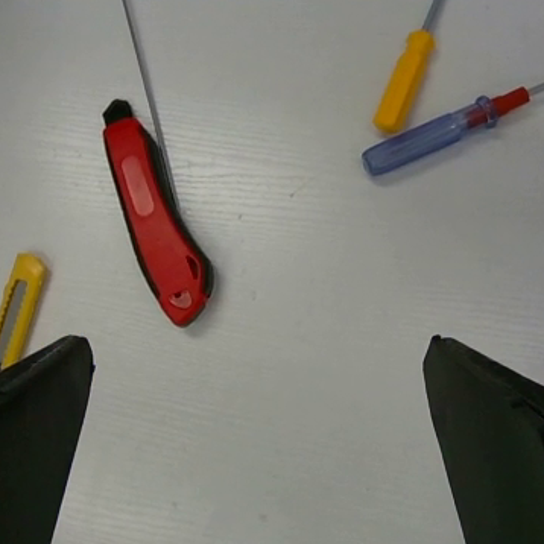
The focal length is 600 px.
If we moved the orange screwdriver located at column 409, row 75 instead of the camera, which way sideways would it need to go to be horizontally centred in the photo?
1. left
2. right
1

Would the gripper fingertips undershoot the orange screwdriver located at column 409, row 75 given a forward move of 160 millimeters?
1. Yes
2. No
1

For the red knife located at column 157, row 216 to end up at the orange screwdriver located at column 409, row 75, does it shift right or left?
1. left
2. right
2

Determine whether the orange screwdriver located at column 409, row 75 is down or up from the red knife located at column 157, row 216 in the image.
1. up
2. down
1

